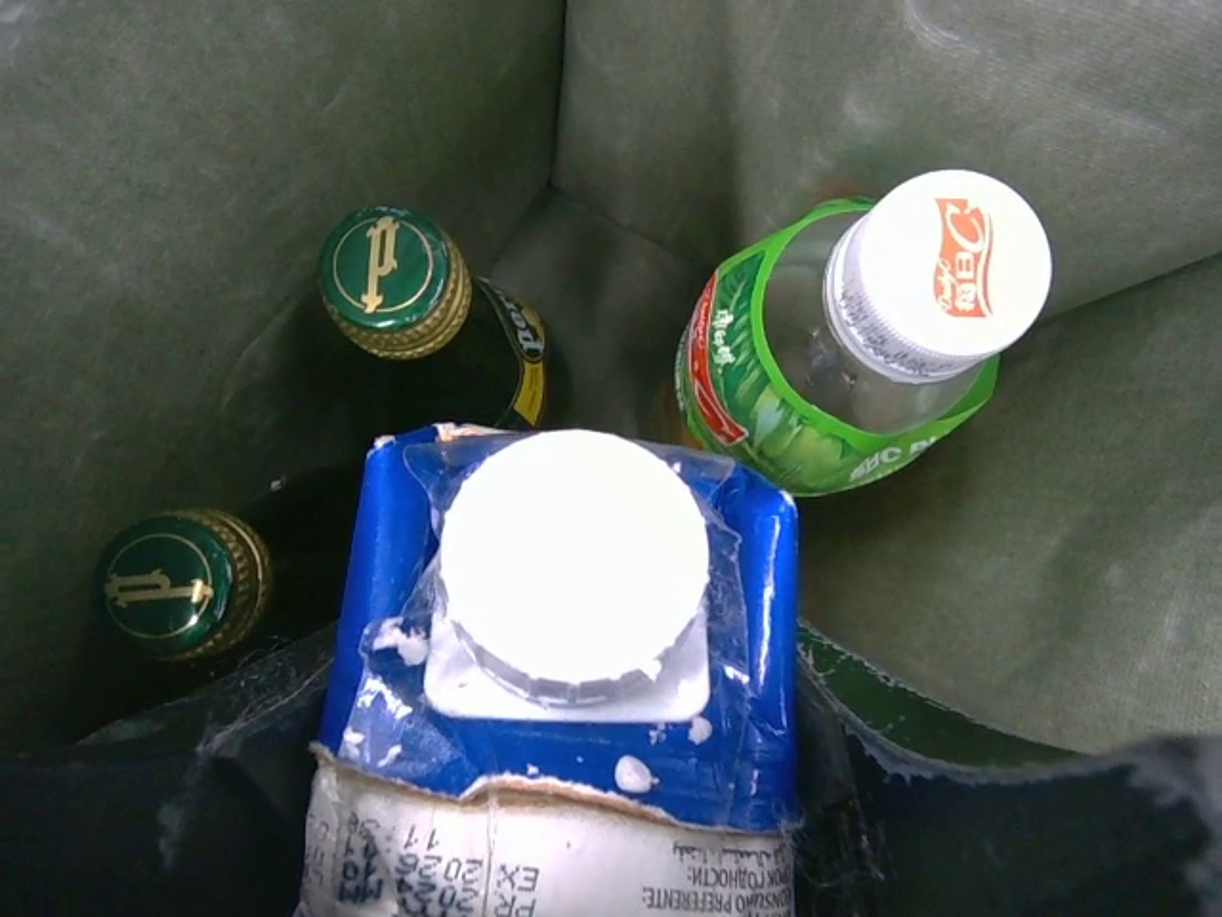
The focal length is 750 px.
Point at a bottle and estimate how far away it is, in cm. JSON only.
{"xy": [842, 344], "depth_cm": 12.6}
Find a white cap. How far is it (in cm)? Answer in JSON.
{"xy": [940, 277], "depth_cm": 11.1}
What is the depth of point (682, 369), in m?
0.186
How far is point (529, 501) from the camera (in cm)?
8.1
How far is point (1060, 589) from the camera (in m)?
0.149
